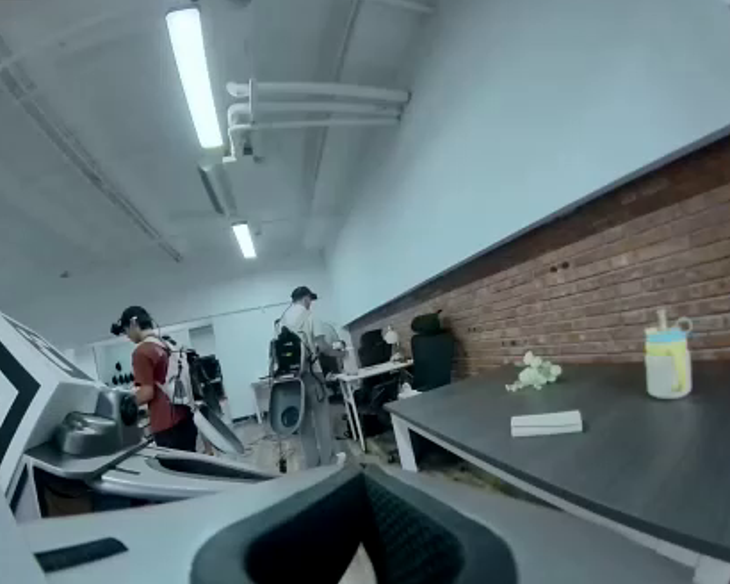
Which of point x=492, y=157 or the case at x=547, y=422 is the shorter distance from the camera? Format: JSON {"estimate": "case at x=547, y=422"}
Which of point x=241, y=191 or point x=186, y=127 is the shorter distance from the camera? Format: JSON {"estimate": "point x=186, y=127"}
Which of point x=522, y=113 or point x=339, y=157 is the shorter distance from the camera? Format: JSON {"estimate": "point x=522, y=113"}
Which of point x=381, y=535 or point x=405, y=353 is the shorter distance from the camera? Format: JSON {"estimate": "point x=381, y=535"}
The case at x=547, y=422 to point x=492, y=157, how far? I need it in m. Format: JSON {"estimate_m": 1.33}
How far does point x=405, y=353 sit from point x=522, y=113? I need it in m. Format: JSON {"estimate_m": 2.35}
